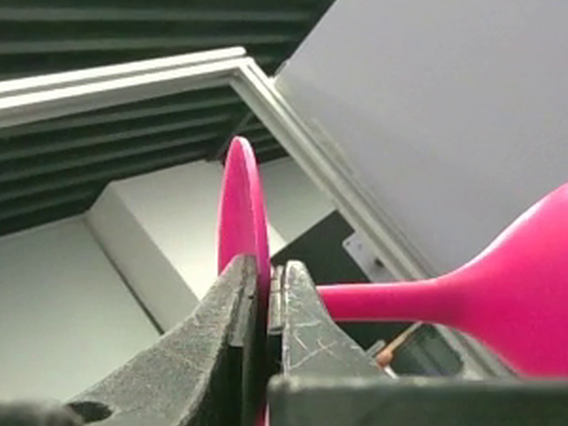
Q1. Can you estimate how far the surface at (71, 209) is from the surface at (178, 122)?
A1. Approximately 724 mm.

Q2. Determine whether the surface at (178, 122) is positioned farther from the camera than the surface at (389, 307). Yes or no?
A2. Yes.

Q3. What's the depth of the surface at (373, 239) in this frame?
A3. Approximately 881 mm.

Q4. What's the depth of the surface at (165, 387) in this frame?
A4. Approximately 87 mm.

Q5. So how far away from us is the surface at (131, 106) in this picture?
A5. Approximately 3489 mm.

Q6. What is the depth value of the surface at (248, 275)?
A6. Approximately 141 mm.

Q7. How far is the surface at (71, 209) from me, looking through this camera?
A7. Approximately 3907 mm.

